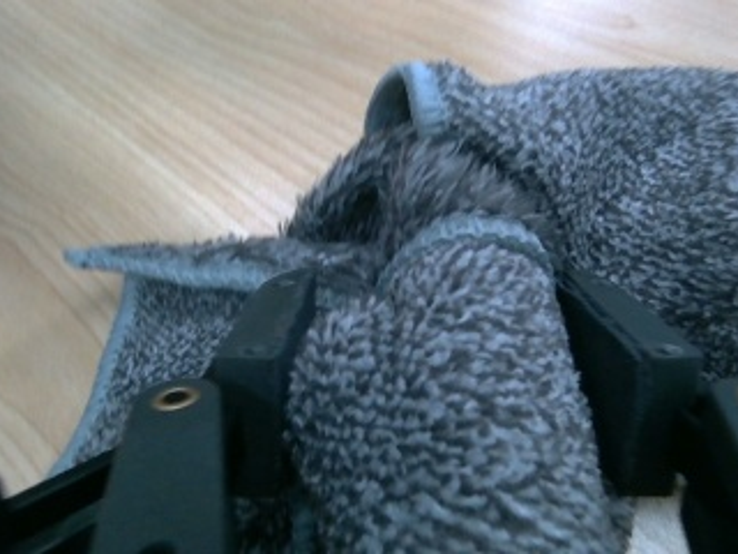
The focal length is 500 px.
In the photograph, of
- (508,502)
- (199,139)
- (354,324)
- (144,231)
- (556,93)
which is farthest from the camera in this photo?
(199,139)

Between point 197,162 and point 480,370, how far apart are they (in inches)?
4.84

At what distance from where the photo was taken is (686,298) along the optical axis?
8.8 centimetres

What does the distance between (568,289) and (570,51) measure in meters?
0.136

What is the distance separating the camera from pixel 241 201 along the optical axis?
0.145m

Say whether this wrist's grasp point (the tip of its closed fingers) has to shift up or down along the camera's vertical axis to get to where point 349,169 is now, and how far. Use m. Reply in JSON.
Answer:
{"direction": "up", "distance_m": 0.027}

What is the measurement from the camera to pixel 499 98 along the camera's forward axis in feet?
0.304

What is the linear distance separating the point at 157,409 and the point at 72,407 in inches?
2.34

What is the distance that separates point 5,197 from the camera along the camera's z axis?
0.488 feet

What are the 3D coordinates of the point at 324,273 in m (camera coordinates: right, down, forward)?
(-0.008, -0.001, 0.095)

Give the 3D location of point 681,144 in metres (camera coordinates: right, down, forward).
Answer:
(0.060, -0.026, 0.093)

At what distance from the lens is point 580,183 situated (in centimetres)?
9.2

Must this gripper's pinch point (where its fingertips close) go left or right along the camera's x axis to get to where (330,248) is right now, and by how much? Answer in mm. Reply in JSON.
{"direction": "left", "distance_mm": 22}

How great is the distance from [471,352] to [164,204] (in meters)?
0.112

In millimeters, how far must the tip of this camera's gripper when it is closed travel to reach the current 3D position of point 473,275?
39

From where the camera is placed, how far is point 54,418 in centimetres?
11.1

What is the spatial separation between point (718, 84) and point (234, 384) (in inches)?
4.18

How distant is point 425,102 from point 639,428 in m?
0.063

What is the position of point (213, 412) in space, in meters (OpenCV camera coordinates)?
(-0.019, 0.016, 0.061)

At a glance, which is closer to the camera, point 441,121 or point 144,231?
point 441,121

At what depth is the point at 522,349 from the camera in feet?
0.214

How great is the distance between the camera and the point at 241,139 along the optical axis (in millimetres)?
160

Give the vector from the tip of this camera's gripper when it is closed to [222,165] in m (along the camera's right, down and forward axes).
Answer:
(-0.058, -0.040, 0.042)

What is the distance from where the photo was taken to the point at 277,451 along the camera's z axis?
0.069m

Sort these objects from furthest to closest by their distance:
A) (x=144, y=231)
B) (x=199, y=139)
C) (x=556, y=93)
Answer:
(x=199, y=139)
(x=144, y=231)
(x=556, y=93)

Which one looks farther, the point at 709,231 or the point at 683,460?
the point at 709,231

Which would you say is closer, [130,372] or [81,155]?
[130,372]
